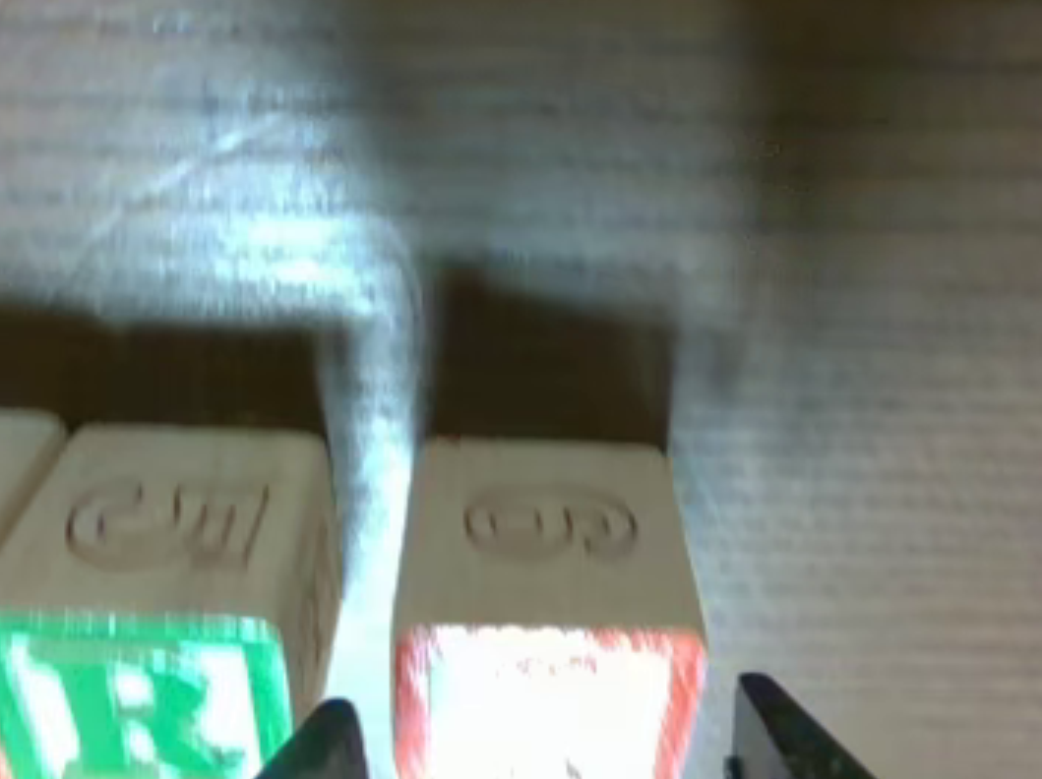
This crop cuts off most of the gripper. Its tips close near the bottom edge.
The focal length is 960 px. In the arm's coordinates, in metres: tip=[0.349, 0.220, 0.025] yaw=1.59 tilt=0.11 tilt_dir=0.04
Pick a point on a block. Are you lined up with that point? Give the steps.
Block: at (547, 609)
Where the gripper would land: (520, 747)
Offset right in the image: about 0.002 m
Offset up in the image: about 0.016 m
Image right, in the arm's axes = (cos(yaw), sin(yaw)) = (cos(1.59), sin(1.59)) = (-0.019, 1.000)
Image up, in the arm's axes = (-sin(yaw), cos(yaw)) = (-1.000, -0.019)
Move = offset right * image right + offset up * image up = 0.002 * (-0.019, 1.000) + 0.016 * (-1.000, -0.019) = (-0.016, 0.002) m
Target = tip + move = (0.349, 0.220) + (-0.016, 0.002) = (0.333, 0.222) m
Distance to move = sqrt((-0.016)^2 + 0.002^2) = 0.016 m
Lined up (within 0.02 m)? 0.016 < 0.02, so yes
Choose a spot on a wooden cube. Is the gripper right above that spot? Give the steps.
Wooden cube: at (149, 618)
Where the gripper would land: (520, 747)
Offset right in the image: about -0.035 m
Offset up in the image: about 0.018 m
Image right, in the arm's axes = (cos(yaw), sin(yaw)) = (cos(1.59), sin(1.59)) = (-0.019, 1.000)
Image up, in the arm's axes = (-sin(yaw), cos(yaw)) = (-1.000, -0.019)
Move = offset right * image right + offset up * image up = -0.035 * (-0.019, 1.000) + 0.018 * (-1.000, -0.019) = (-0.017, -0.035) m
Target = tip + move = (0.349, 0.220) + (-0.017, -0.035) = (0.332, 0.185) m
Distance to move = sqrt((-0.017)^2 + (-0.035)^2) = 0.039 m
Lined up (within 0.02 m)? 0.039 >= 0.02, so no
